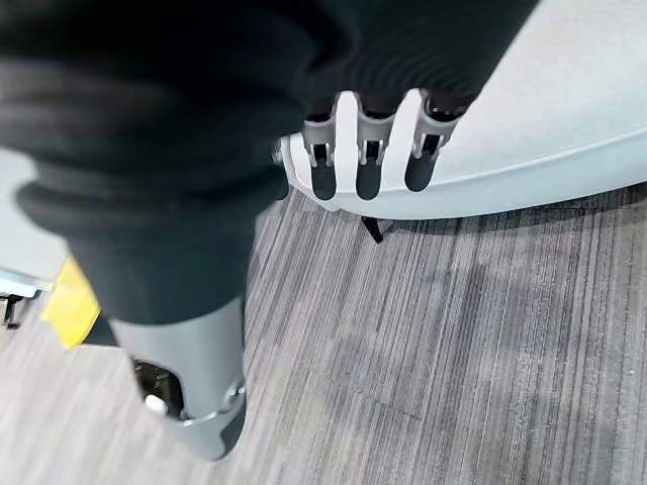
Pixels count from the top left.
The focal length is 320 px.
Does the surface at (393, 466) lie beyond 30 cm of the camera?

yes

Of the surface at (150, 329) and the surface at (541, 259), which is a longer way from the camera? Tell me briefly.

The surface at (541, 259), by depth.

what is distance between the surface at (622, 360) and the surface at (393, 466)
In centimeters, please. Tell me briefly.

approx 40 cm

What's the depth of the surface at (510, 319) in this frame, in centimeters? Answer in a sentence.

The surface at (510, 319) sits about 56 cm away.

